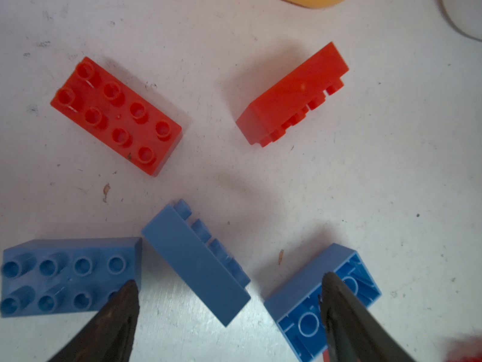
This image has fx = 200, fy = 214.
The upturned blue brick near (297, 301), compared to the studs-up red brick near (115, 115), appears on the right side in the image.
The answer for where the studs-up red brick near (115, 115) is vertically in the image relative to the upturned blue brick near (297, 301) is up.
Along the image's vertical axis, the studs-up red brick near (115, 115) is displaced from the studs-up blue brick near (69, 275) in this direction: up.
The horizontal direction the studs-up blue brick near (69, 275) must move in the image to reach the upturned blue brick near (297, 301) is right.
